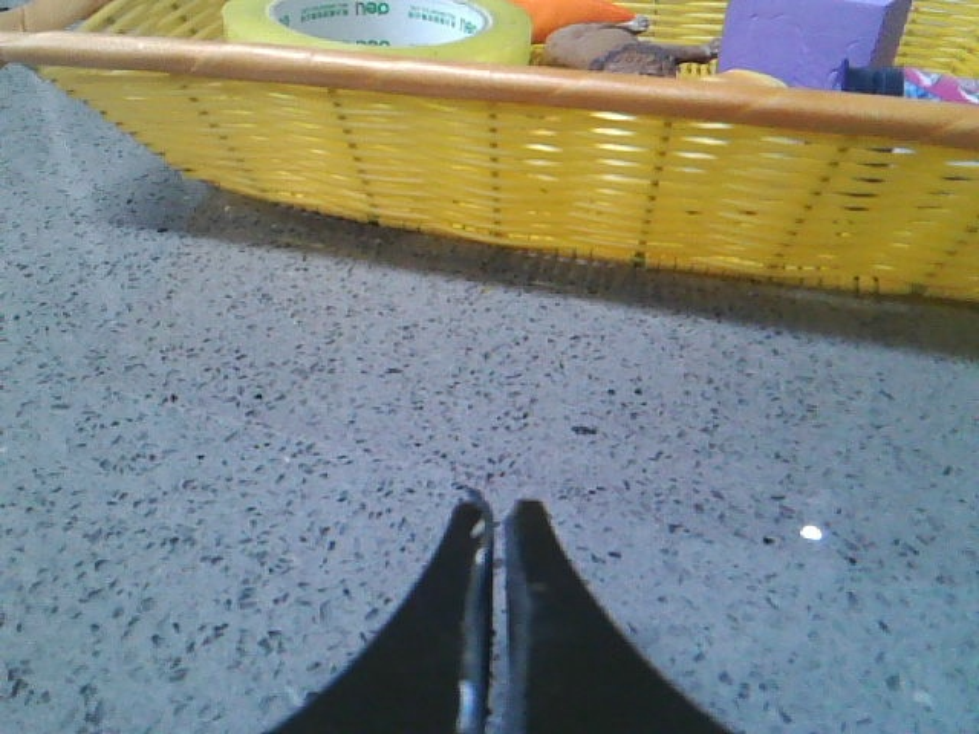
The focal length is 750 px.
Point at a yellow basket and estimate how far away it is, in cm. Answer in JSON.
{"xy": [828, 190], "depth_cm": 19.7}
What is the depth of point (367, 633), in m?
0.15
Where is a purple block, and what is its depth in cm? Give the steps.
Pixel: (797, 42)
Edges: (722, 44), (898, 44)
Apparent size = 898 − 722 = 176 px
Actual size ≈ 7.5 cm
Distance from the camera = focal length × actual size ÷ apparent size = 750 × 7.5 ÷ 176 = 32.0 cm
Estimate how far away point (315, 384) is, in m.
0.20
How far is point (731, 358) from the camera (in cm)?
21.8
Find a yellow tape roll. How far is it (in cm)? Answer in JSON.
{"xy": [422, 29], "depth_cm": 31.7}
